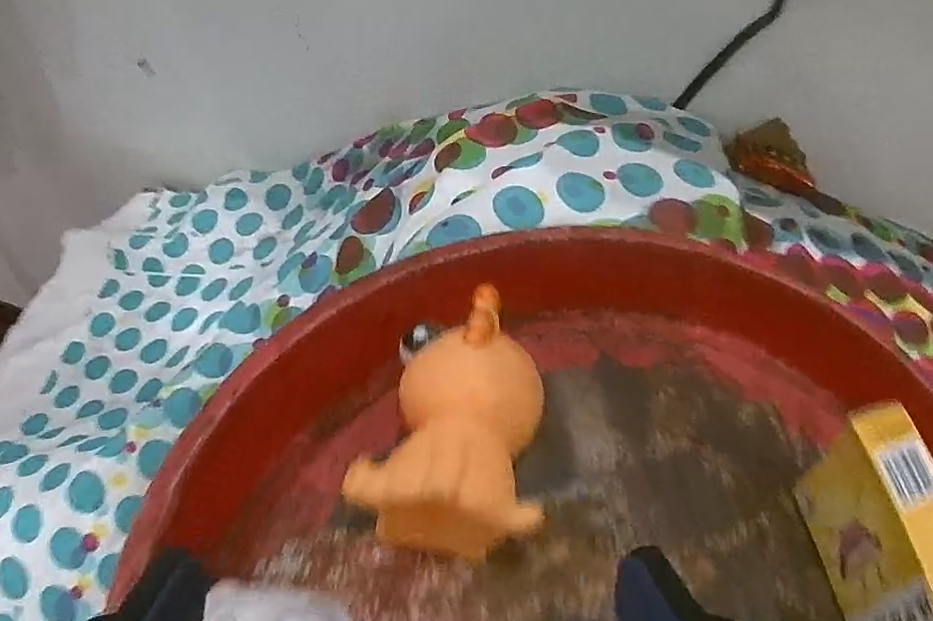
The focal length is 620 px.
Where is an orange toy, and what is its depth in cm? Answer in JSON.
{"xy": [464, 442], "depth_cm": 17.2}
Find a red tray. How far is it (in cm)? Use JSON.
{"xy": [614, 271], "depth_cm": 24.7}
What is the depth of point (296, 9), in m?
0.381
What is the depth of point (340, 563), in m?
0.197
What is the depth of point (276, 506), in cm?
20.9
